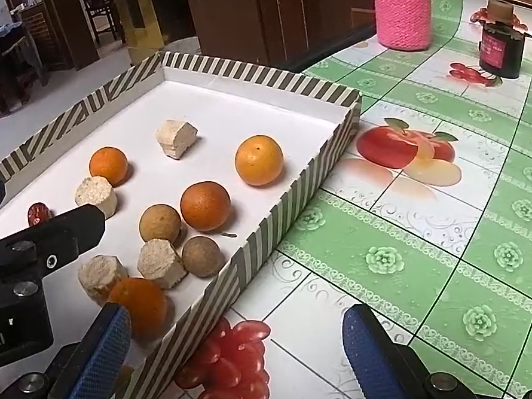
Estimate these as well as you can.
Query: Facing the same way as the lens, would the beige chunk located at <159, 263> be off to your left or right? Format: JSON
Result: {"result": "left"}
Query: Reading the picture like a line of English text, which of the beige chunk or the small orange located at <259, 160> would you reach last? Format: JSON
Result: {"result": "the small orange"}
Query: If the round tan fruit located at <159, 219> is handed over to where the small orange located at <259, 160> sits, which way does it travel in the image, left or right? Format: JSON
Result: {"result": "right"}
